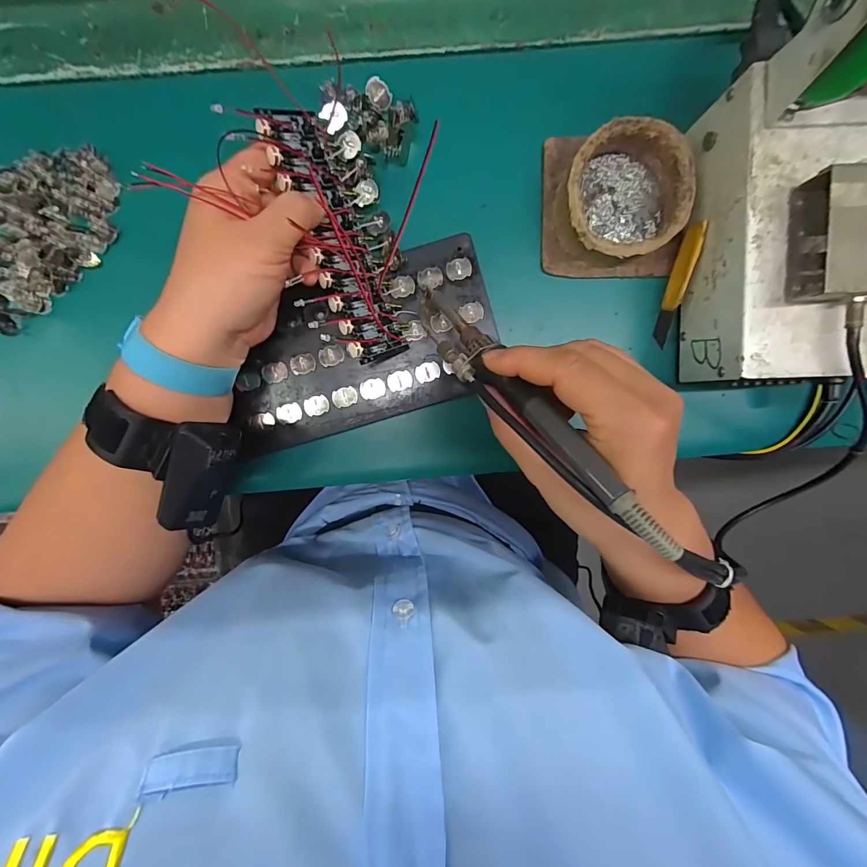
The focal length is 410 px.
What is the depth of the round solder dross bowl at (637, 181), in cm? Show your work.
Edge pixels: (629, 116), (629, 258)
True span across the view ~ 9.8 cm
Span in the image = 258 - 116 = 142 px
Distance = focal length * true span / span in the image = 410 * 9.8 / 142 = 28.3 cm
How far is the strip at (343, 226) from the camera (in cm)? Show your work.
Edge pixels: (293, 110), (391, 357)
True span across the view ~ 17.8 cm
Span in the image = sqrt((391 - 293)**2 + (357 - 110)**2) = 266 px
Distance = focal length * true span / span in the image = 410 * 17.8 / 266 = 27.4 cm
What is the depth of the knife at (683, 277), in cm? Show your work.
Edge pixels: (702, 220), (658, 345)
True span across the view ~ 9.4 cm
Span in the image = sqrt((702 - 658)**2 + (345 - 220)**2) = 133 px
Distance = focal length * true span / span in the image = 410 * 9.4 / 133 = 29.0 cm
